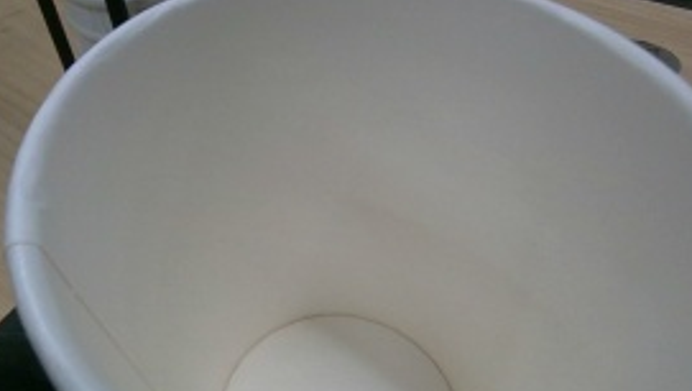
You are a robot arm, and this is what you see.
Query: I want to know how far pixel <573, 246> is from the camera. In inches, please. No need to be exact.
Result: 3 inches
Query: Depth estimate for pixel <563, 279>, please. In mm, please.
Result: 86 millimeters
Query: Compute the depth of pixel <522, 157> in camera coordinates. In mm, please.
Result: 86 millimeters
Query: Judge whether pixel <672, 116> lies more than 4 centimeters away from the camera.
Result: yes
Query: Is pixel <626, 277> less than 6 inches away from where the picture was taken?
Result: yes
